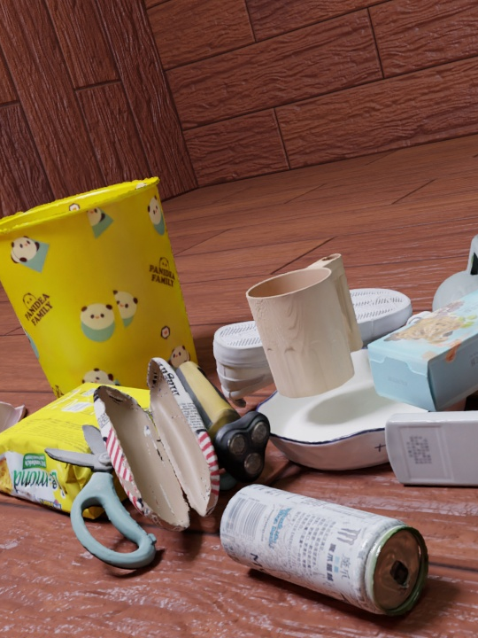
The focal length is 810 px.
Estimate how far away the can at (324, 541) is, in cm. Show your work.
Edges: (224, 510), (424, 582)
Physical size ≈ 14.2 cm
Apparent size = √((424 − 224)² + (582 − 510)²) = 213 px
Depth = focal length × physical size / apparent size = 810 × 14.2 / 213 = 54.0 cm
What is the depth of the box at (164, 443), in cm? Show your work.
Edges: (110, 386), (183, 530)
Physical size ≈ 13.4 cm
Apparent size = √((183 − 110)² + (530 − 386)²) = 161 px
Depth = focal length × physical size / apparent size = 810 × 13.4 / 161 = 67.4 cm
